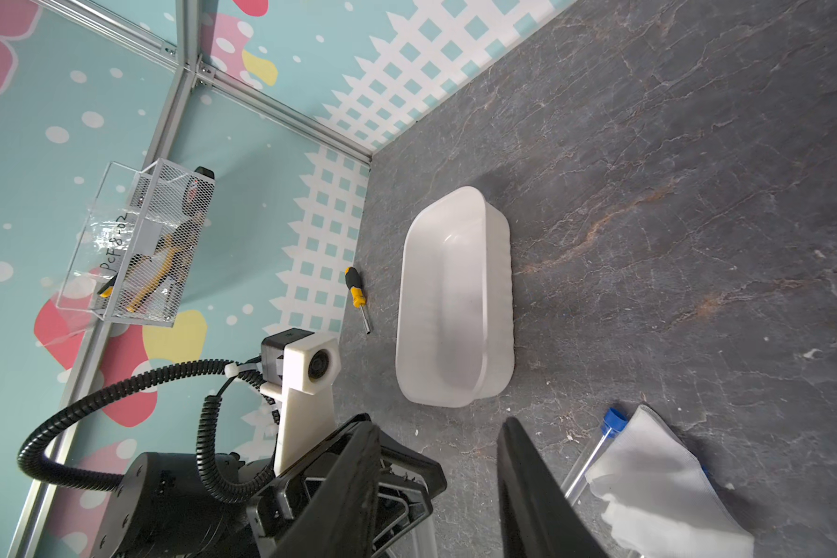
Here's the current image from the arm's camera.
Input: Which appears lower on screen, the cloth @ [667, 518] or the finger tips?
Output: the cloth @ [667, 518]
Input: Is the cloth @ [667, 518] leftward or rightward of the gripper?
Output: right
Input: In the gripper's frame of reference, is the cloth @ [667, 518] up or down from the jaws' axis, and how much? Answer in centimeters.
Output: down 16.9cm
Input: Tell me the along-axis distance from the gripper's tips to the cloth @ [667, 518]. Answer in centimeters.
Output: 6.9cm
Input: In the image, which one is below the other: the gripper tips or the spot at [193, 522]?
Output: the spot at [193, 522]
